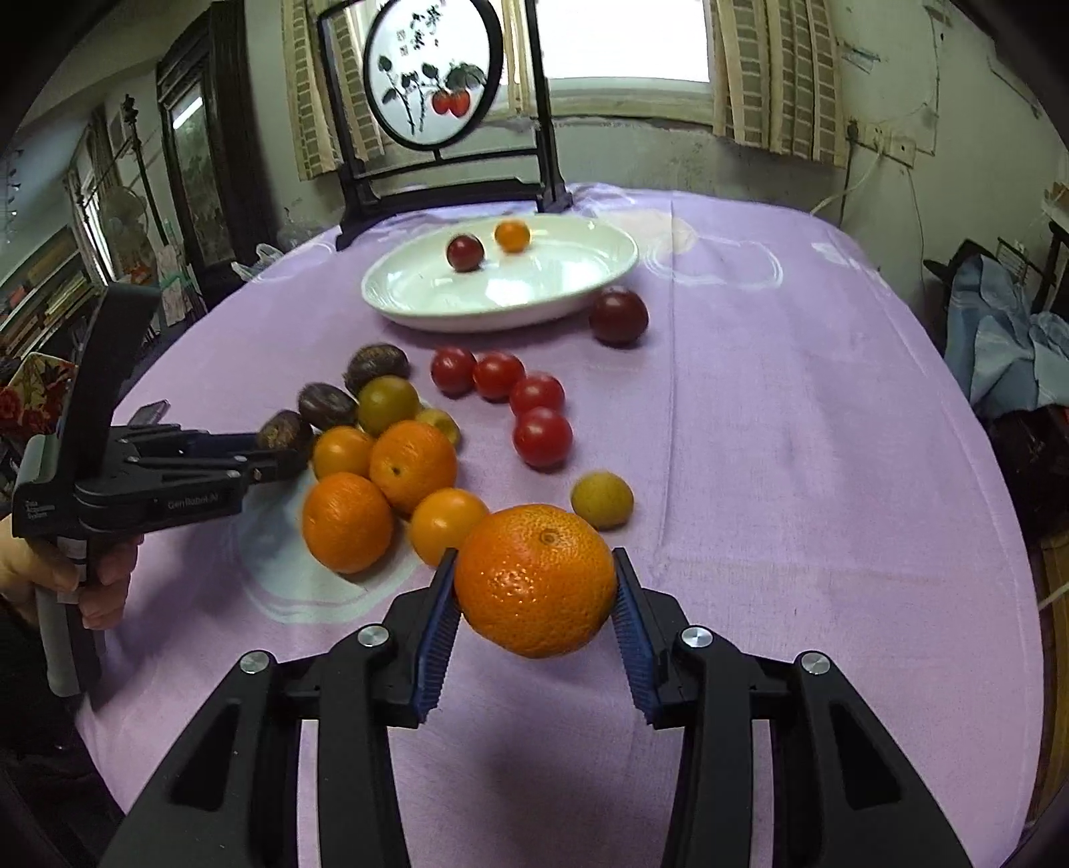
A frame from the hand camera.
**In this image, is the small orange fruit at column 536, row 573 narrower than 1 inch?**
no

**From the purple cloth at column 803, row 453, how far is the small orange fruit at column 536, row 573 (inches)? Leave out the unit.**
7.1

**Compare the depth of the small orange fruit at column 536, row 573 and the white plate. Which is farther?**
white plate

